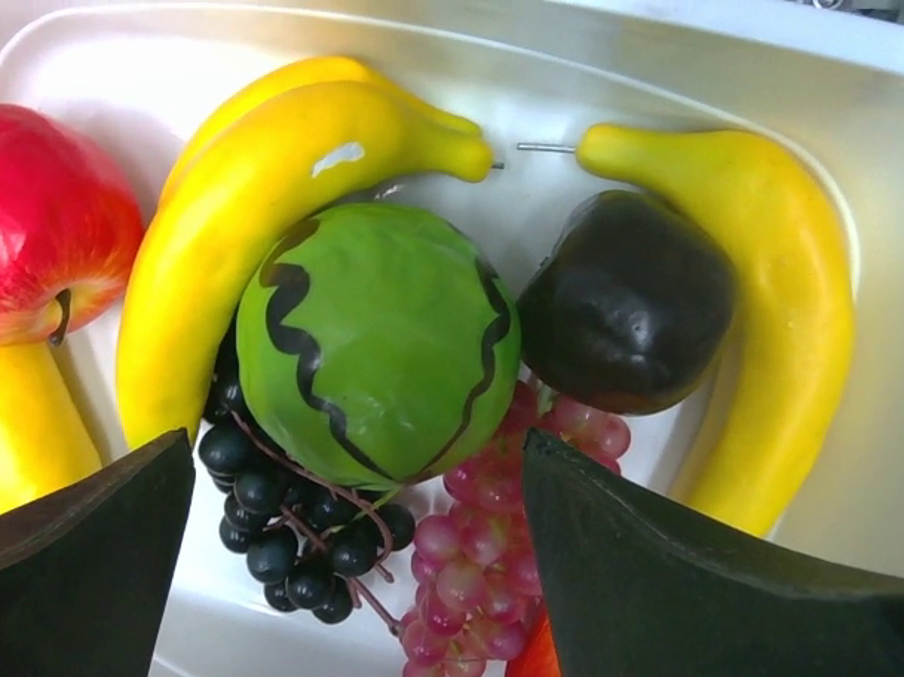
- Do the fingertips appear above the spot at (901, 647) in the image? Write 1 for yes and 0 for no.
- 1
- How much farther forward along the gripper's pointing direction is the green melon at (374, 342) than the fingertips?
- 26 millimetres
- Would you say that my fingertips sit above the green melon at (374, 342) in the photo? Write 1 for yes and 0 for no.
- 0
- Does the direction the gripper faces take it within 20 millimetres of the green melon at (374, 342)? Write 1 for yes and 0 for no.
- 1
